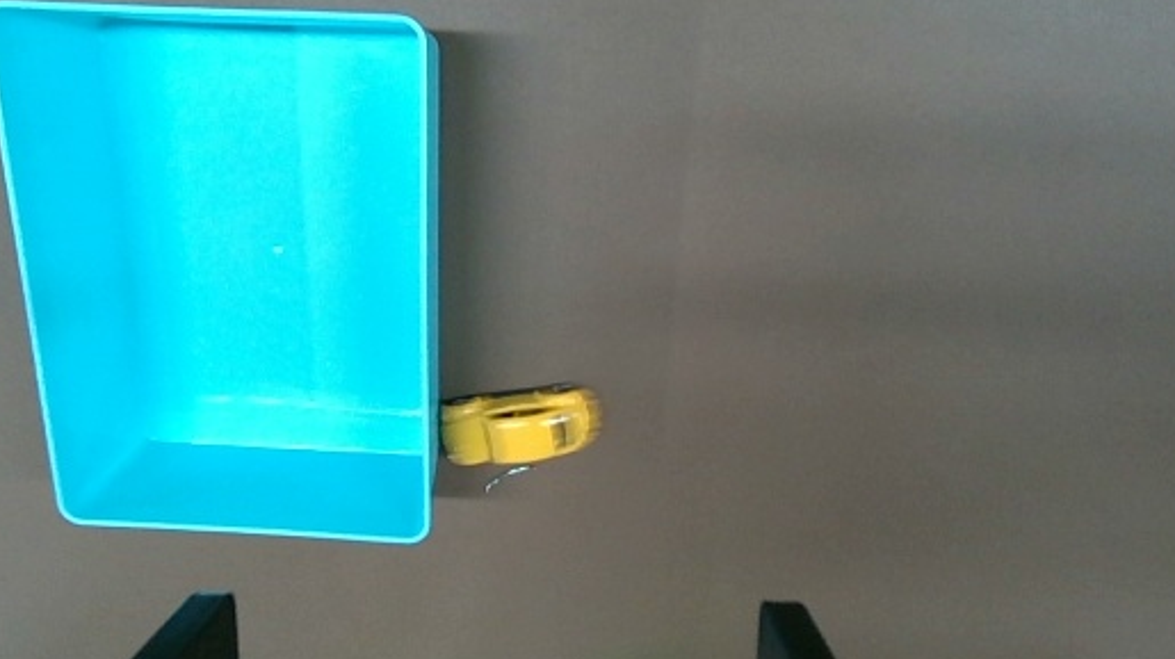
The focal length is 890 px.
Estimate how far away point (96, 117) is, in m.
0.569
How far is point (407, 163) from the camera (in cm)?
59.0
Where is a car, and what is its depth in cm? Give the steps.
Position in the image: (539, 422)
Edge pixels: (516, 392), (526, 464)
Apparent span = √((526 - 516)² + (464 - 392)²) = 73 px
Actual span ≈ 5.2 cm
Depth = focal length · actual span / apparent span = 890 · 5.2 / 73 = 63.4 cm
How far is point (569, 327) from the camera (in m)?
0.626
